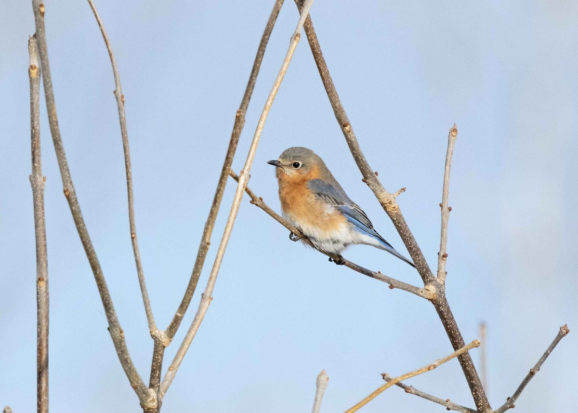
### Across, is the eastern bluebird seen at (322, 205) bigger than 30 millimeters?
Yep.

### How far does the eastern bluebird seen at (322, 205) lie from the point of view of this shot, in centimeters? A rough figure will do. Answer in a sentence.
The eastern bluebird seen at (322, 205) is at a depth of 81 centimeters.

